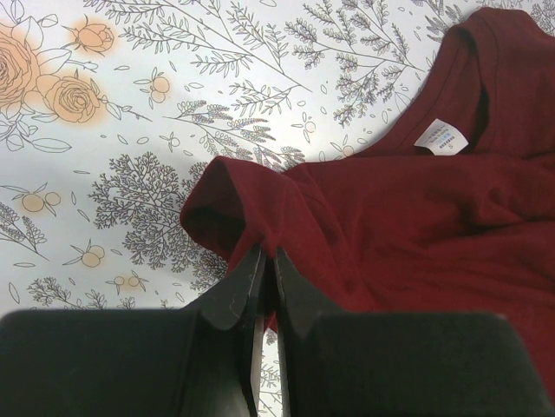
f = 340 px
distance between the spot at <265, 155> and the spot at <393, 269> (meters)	0.137
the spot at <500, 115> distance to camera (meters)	0.286
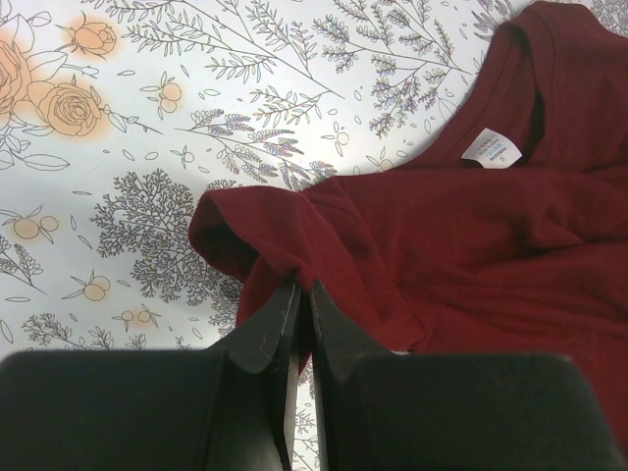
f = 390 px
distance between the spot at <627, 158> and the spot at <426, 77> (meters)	0.190
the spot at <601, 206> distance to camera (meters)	0.292
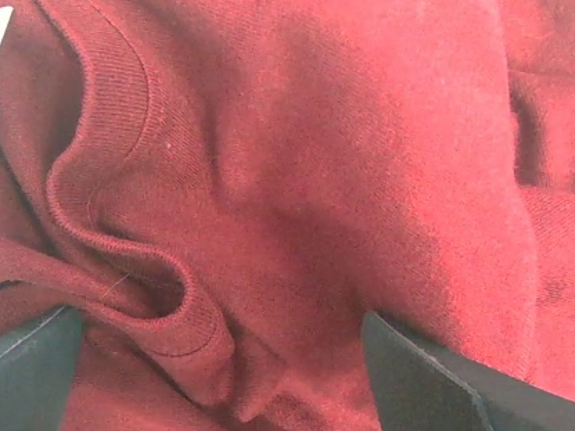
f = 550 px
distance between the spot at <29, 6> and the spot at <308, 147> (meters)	0.064
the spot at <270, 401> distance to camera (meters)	0.141
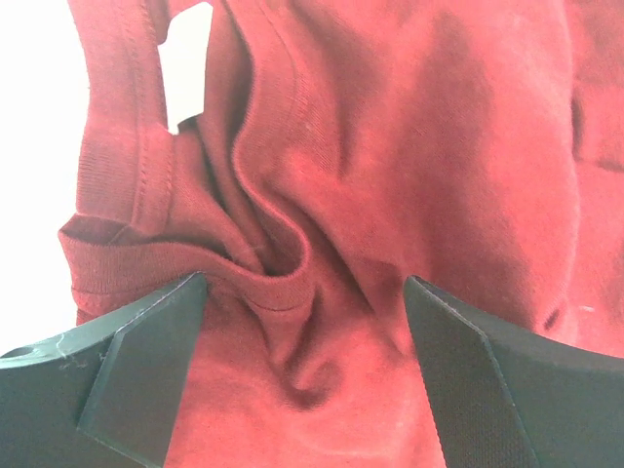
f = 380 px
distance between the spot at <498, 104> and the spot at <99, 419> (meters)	0.132
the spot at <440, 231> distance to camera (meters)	0.131
